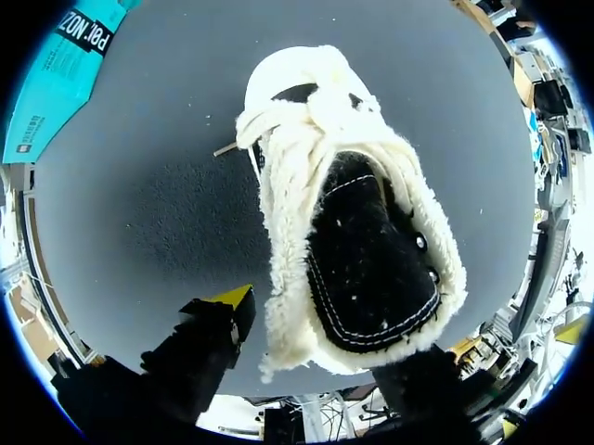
The distance between the camera and point <228, 233> comes out to 15.2 centimeters.
The range from the camera to point <190, 212> is 14.7 centimeters.
From the viewpoint of this photo, point <232, 123> is 13.8 centimeters away.
distance from point <228, 233> to point <232, 123> is roughly 8.9 centimeters
